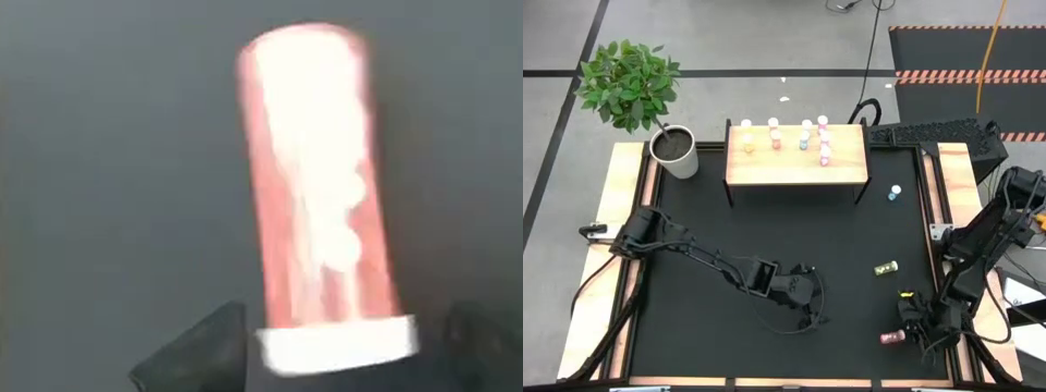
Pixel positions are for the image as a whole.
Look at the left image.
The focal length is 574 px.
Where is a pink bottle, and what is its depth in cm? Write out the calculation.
Location: (315, 186)
Edges: (299, 26), (341, 367)
Apparent size = √((341 - 299)² + (367 - 26)²) = 344 px
True size ≈ 6.7 cm
Distance = focal length × true size / apparent size = 574 × 6.7 / 344 = 11.2 cm
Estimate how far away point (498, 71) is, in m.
0.12
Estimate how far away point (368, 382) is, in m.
0.12
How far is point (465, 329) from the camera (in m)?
0.10
